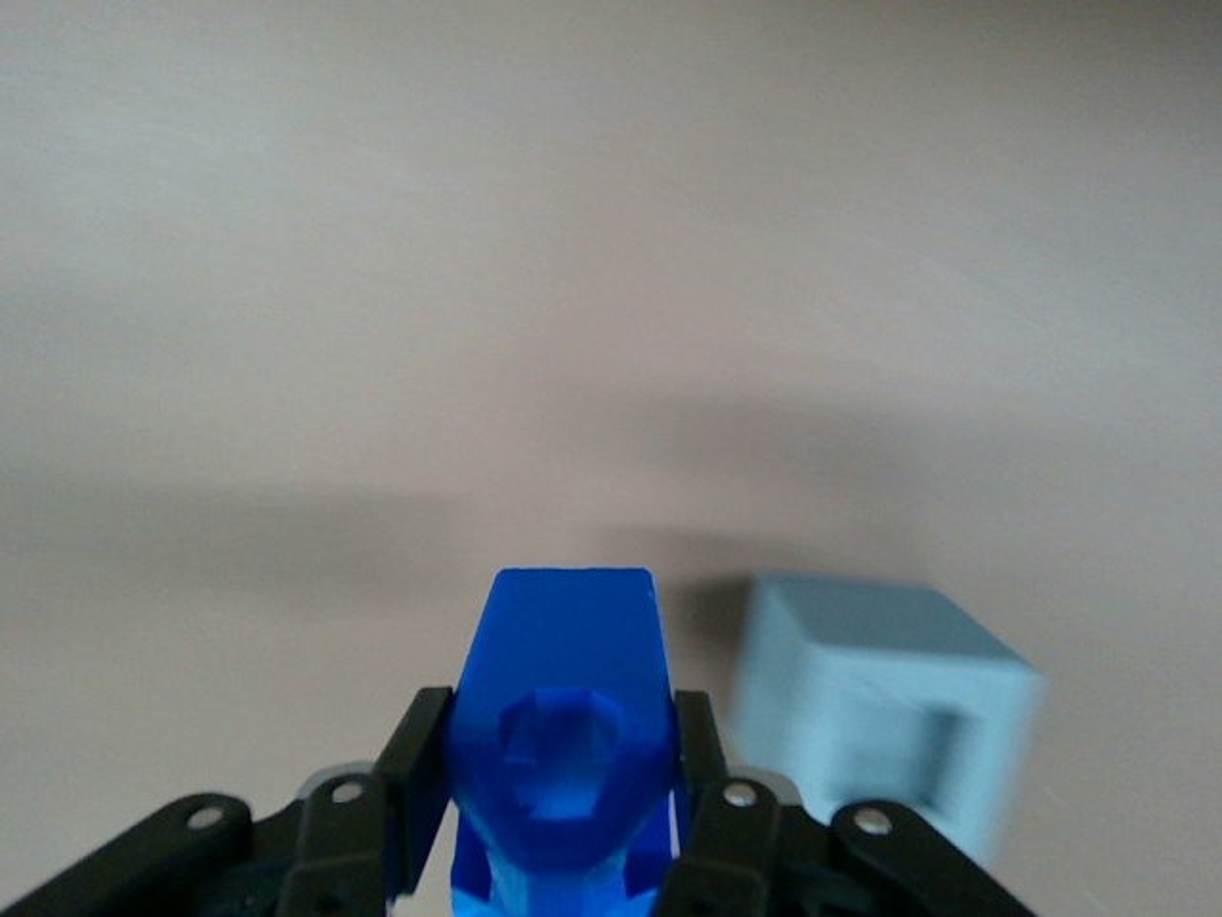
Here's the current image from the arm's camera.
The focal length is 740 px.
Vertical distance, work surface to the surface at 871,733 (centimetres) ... 7
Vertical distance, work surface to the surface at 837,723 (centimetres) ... 8
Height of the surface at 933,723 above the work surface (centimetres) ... 8
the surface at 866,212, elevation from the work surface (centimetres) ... 0
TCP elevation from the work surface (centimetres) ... 19
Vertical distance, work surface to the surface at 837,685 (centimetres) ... 8
